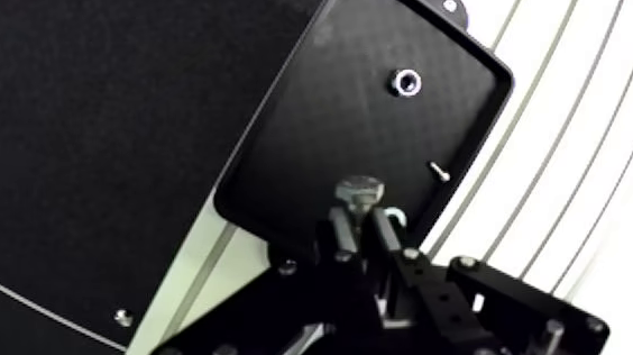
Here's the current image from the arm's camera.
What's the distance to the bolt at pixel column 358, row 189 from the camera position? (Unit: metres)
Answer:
0.169 m
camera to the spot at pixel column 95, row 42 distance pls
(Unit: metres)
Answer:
1.126 m
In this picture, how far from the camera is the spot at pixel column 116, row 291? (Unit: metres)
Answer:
1.340 m
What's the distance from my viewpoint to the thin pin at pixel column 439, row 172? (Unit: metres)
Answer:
0.313 m
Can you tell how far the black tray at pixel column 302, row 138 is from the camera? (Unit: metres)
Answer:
0.299 m
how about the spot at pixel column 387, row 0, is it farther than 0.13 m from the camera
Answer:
yes
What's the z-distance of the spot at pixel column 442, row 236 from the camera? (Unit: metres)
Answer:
0.337 m
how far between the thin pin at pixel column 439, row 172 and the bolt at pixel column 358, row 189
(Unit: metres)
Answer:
0.163 m
